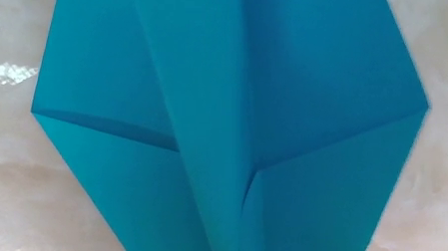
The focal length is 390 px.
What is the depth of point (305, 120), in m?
0.113
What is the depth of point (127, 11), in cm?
9.4
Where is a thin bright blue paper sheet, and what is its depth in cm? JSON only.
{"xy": [229, 99], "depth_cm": 10.2}
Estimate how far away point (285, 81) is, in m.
0.109
